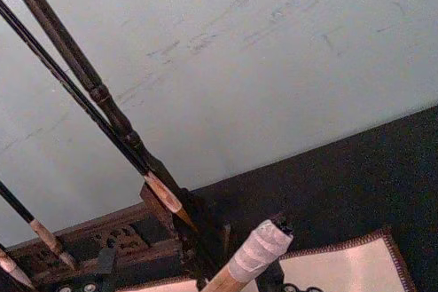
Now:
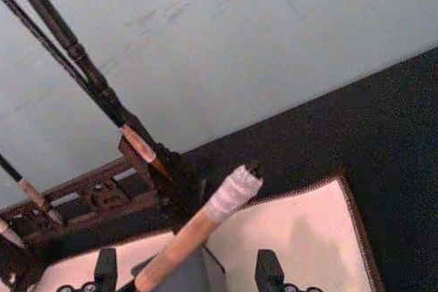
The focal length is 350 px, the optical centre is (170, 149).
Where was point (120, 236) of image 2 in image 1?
[136, 280]
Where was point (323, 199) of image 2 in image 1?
[365, 257]
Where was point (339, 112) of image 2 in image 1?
[377, 155]
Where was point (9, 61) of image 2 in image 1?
[23, 88]
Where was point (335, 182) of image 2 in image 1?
[380, 241]
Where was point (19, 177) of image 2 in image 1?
[30, 218]
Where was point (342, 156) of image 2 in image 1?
[385, 208]
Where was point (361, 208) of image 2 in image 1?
[414, 275]
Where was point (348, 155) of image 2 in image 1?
[393, 208]
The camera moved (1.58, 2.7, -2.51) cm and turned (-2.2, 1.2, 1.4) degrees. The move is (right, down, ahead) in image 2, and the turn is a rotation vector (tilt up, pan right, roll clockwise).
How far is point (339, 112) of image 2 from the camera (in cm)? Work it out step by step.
Same point in image 1: (377, 155)
Lens distortion: small
Without the rotation = (377, 155) rotated by (2.2, -1.2, -1.4) degrees = (367, 137)
Disparity in x = 367 - 339 = 28 px
Pixels from centre = 367 - 170 = 197 px
Depth = (focal length · move right - pixels from centre · move ahead) / disparity = (350 · 1.58 - 197 · (-2.51)) / 28 = (553 - (-494.47)) / 28 = 1047.47 / 28 = 37.4 cm
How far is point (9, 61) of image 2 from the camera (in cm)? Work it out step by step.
Same point in image 1: (23, 88)
Lens distortion: small
Without the rotation = (23, 88) rotated by (2.2, -1.2, -1.4) degrees = (12, 77)
Disparity in y = 77 - 61 = 16 px
Pixels from centre = 77 - 149 = -72 px
Depth = (focal length · move down - pixels from centre · move ahead) / disparity = (350 · 2.7 - (-72) · (-2.51)) / 16 = (945 - 180.72) / 16 = 764.28 / 16 = 47.8 cm
